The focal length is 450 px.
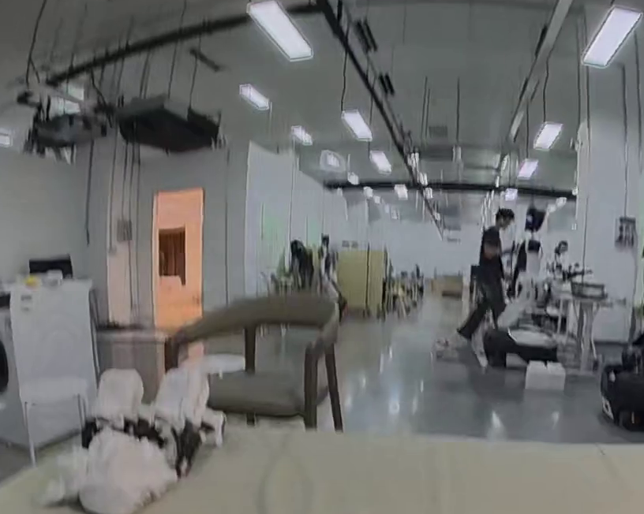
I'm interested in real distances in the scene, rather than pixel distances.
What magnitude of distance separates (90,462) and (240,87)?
7877 millimetres

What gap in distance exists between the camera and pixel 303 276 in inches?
300.04

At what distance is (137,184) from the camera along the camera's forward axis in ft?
25.35

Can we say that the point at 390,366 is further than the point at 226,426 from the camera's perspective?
Yes

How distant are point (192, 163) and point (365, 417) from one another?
6240mm

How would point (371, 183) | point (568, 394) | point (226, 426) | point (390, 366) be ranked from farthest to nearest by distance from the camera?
point (371, 183), point (390, 366), point (568, 394), point (226, 426)

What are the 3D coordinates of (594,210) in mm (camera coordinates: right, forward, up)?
(3558, 5312, 835)

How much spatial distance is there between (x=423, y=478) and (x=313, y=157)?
8.22 meters

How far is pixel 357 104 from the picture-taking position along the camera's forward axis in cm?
779.5

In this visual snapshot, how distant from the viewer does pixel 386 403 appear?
115.42 inches

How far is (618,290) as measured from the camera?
4.99 metres

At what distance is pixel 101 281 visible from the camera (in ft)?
23.89

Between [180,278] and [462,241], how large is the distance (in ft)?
16.55

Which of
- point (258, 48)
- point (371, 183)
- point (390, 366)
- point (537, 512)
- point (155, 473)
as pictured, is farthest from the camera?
point (371, 183)

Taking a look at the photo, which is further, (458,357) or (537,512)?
(458,357)

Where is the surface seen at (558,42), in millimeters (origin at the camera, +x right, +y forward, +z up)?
(3251, 5826, 3523)

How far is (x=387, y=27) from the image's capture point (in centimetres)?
675.3

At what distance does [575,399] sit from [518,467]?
2.55 metres

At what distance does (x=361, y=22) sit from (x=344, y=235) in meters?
3.73

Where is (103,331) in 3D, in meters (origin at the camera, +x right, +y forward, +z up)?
(-3.661, 6.970, -1.002)

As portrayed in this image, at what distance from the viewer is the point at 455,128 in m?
8.61

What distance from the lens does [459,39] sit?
6599 mm
